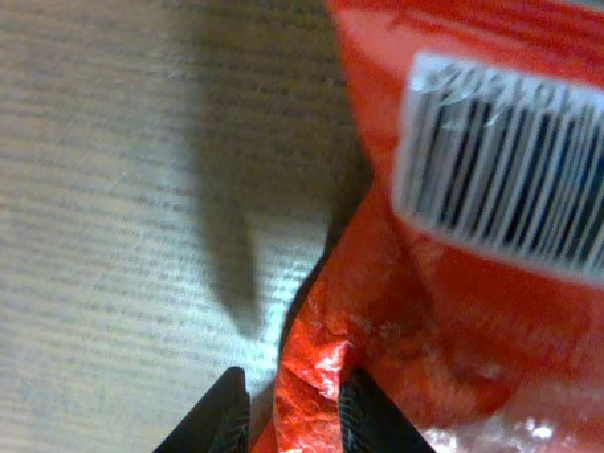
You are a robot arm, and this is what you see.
From which side should air be blown at the red Nescafe packet at x=511, y=292 to move it toward the photo's middle, right or left?
1: left
2: right
-> 2
If you covered the half of the photo that does show the red Nescafe packet at x=511, y=292, which half would stay visible, right or left?
1: left
2: right
-> 1
